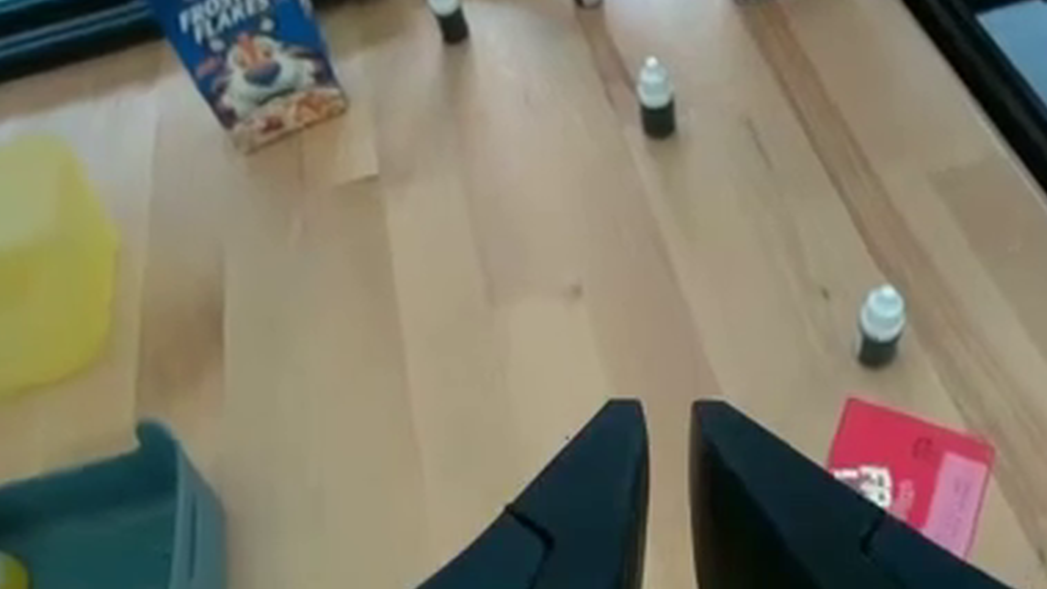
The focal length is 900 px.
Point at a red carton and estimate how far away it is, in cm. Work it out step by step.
Position in the image: (915, 465)
Endpoints: (830, 451), (982, 502)
Size in the image = √((982 − 830)² + (502 − 451)²) = 160 px
Real size ≈ 4.2 cm
Distance from the camera = focal length × real size ÷ size in the image = 900 × 4.2 ÷ 160 = 23.6 cm
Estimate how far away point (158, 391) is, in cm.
45.6
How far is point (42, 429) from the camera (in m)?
0.451
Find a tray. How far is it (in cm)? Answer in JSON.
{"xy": [111, 524], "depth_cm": 41.0}
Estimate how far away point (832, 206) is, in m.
0.459
